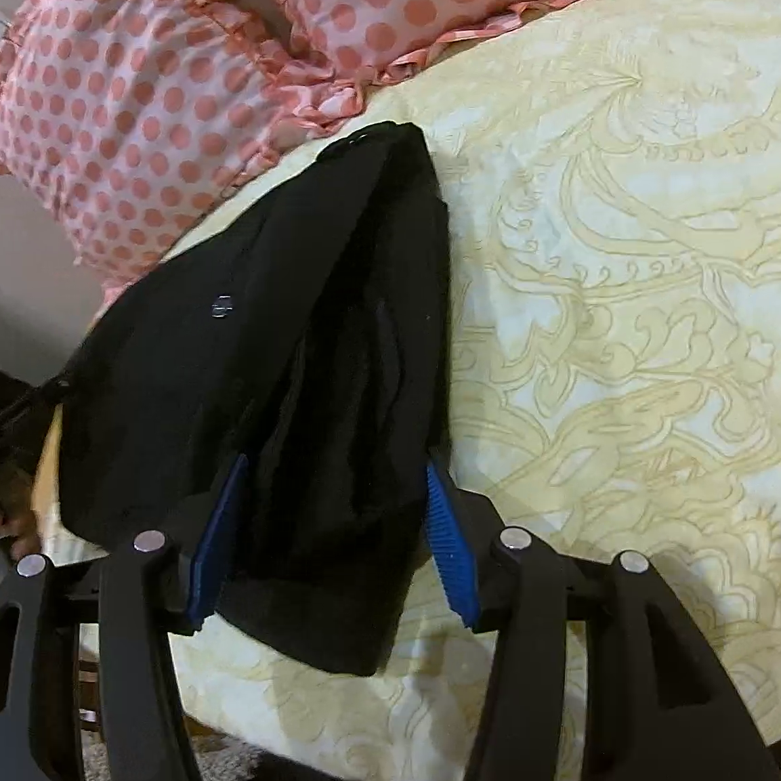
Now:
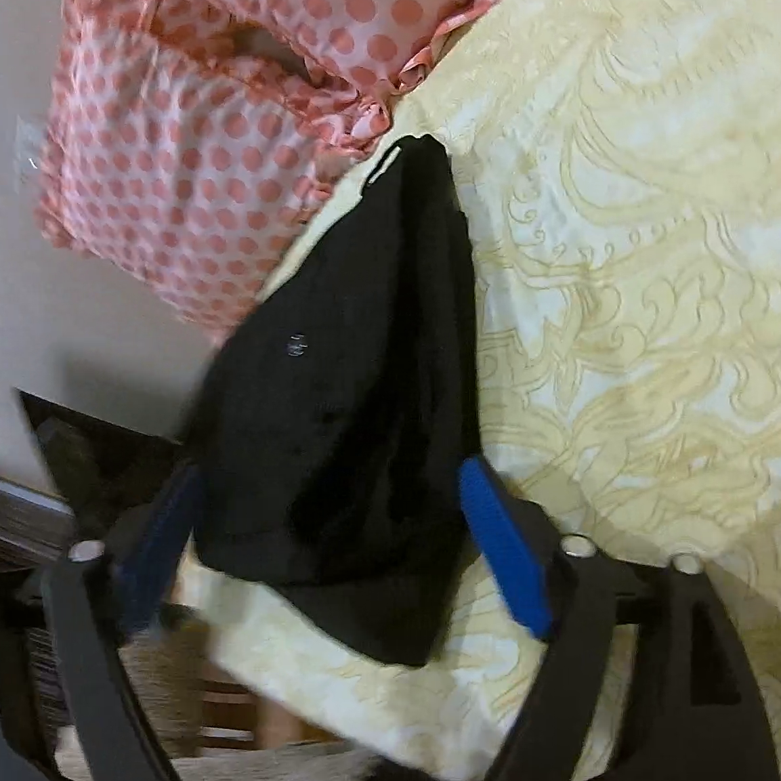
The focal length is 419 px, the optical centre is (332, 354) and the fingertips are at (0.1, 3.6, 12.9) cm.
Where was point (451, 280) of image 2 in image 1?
[433, 268]
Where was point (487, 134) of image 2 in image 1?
[480, 142]
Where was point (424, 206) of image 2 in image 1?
[402, 190]
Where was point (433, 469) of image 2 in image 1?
[398, 457]
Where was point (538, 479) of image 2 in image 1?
[518, 477]
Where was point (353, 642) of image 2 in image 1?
[273, 642]
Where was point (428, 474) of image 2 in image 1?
[392, 462]
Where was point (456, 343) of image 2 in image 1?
[437, 327]
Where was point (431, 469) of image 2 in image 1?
[395, 456]
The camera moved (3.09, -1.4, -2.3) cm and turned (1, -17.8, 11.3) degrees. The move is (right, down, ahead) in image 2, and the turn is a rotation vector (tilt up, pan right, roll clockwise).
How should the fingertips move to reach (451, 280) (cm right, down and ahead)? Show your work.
In image 1: (433, 268)
Lens distortion: small
With the camera's turn undone = (433, 268) rotated by (-1, 17.8, -11.3) degrees = (564, 231)
Parallax in x = 564 - 451 = 113 px
Pixels from centre = 564 - 332 = 232 px
Depth = (focal length · move right - pixels from centre · move ahead) / parallax = (419 · 3.09 - 232 · (-2.3)) / 113 = (1294.71 - (-533.6)) / 113 = 1828.31 / 113 = 16.2 cm
Right of the camera ≈ 4.8 cm
Down from the camera ≈ -3.0 cm
From the fingertips = (right, down, depth) - fingertips = (4.8, -3.0, 16.2) - (0.1, 3.6, 12.9) = (4.7, -6.6, 3.3) cm
Between the fingers? no
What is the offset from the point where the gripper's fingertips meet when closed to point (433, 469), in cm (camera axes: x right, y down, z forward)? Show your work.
In image 1: (398, 457)
Lens distortion: small
With the camera's turn undone = (398, 457) rotated by (-1, 17.8, -11.3) degrees = (566, 446)
Parallax in x = 566 - 433 = 133 px
Pixels from centre = 566 - 332 = 234 px
Depth = (focal length · move right - pixels from centre · move ahead) / parallax = (419 · 3.09 - 234 · (-2.3)) / 133 = (1294.71 - (-538.2)) / 133 = 1832.91 / 133 = 13.8 cm
Right of the camera ≈ 3.5 cm
Down from the camera ≈ 4.0 cm
From the fingertips = (right, down, depth) - fingertips = (3.5, 4.0, 13.8) - (0.1, 3.6, 12.9) = (3.4, 0.4, 0.9) cm
Between the fingers? maybe
